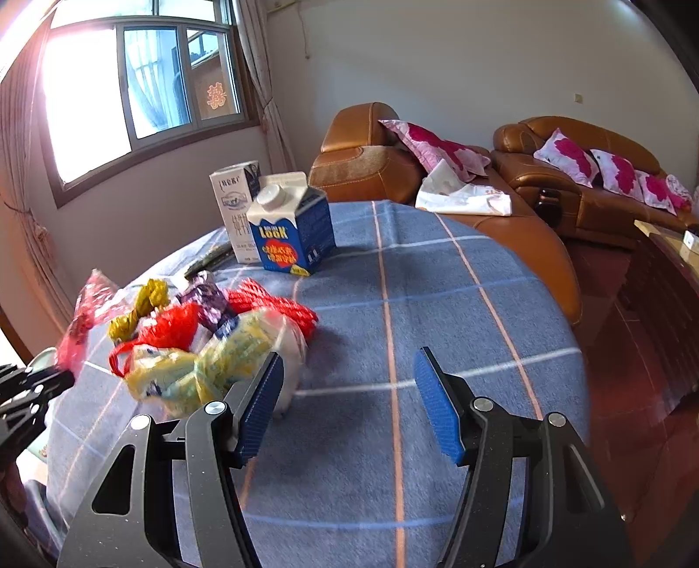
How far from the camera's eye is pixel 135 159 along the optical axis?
3.319ft

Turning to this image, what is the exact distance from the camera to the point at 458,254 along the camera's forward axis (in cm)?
27.6

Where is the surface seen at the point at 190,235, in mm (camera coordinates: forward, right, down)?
(1515, -1000, -332)

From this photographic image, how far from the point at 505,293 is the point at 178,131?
1940mm

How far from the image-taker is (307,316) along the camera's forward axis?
0.706 feet

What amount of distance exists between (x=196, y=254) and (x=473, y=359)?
1.369 feet

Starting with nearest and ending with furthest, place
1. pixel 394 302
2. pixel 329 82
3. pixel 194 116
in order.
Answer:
pixel 394 302 < pixel 194 116 < pixel 329 82

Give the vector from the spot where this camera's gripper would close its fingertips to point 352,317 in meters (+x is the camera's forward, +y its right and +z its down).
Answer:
(0.102, 0.005, -0.010)

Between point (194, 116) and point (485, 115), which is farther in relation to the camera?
point (485, 115)

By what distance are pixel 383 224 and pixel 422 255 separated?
95mm

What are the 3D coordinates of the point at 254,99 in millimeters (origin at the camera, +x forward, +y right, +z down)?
(1866, -811, -1658)

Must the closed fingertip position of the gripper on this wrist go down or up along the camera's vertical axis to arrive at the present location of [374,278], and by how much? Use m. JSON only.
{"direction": "up", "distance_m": 0.045}

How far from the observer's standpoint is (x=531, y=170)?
120.5 centimetres

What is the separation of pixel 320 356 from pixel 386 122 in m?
1.309

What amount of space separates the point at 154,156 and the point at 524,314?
1.756 m

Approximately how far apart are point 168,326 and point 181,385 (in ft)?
0.223

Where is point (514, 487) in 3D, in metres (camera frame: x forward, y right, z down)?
(0.089, 0.088, 0.104)

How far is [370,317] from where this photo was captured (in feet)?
0.747

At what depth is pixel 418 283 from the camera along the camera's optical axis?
25.3 centimetres

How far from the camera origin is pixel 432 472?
11.4 cm

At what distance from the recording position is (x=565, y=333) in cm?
15.9

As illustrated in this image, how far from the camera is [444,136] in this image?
6.578ft

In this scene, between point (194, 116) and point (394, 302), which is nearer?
point (394, 302)

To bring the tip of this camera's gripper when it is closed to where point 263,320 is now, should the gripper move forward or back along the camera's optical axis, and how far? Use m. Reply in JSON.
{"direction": "forward", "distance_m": 0.042}

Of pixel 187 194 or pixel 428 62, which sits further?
pixel 428 62

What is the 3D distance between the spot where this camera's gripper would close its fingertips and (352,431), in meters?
0.054

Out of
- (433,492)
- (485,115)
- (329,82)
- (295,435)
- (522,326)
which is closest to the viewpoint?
(433,492)
